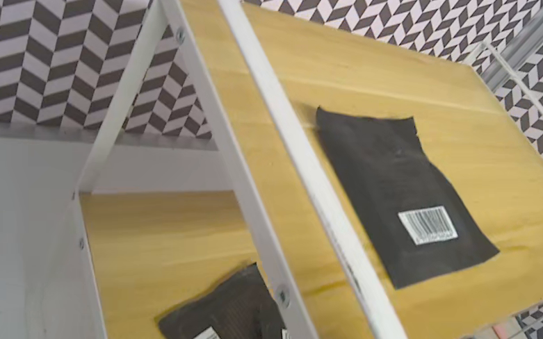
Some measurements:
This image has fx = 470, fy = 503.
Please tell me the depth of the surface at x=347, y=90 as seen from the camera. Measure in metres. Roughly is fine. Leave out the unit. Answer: 0.27
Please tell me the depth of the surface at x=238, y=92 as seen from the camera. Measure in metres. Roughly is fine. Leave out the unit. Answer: 0.21
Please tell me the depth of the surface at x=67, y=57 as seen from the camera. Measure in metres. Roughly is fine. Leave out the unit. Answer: 0.51
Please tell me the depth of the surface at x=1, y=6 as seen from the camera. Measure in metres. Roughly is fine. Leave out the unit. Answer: 0.44
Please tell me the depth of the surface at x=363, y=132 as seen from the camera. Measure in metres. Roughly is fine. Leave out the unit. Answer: 0.24
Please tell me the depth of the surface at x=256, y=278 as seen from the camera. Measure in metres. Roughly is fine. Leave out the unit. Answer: 0.38
